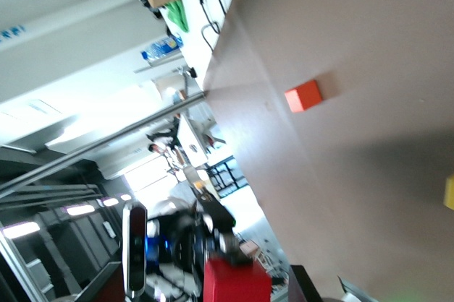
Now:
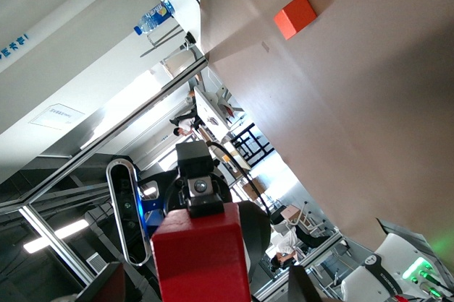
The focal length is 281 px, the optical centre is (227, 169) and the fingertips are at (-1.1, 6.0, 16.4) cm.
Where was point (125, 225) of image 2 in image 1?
[133, 259]
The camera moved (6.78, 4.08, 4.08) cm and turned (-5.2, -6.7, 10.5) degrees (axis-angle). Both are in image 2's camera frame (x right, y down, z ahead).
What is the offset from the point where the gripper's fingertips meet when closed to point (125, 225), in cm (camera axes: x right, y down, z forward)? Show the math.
In image 1: (133, 259)
Lens distortion: small
Corrected for the turn = (133, 259) rotated by (5.2, 6.7, -10.5) degrees = (185, 241)
Disparity in x = 185 - 125 = 60 px
Pixels from centre = 185 - 227 = -42 px
Depth = (focal length × move right - pixels from centre × move ahead) / disparity = (281 × 6.78 - (-42) × 4.08) / 60 = (1905.18 - (-171.36)) / 60 = 2076.54 / 60 = 34.6 cm
Right of the camera = (x - centre x) × depth / focal length = (125 - 227) × 34.6 / 281 = -12.6 cm
Down from the camera = (y - centre y) × depth / focal length = (225 - 169) × 34.6 / 281 = 6.9 cm
Offset = (right, down, depth) - fingertips = (-12.6, 6.9, 34.6) - (-1.1, 6.0, 16.4) = (-11.5, 0.9, 18.2) cm
Between the fingers? no
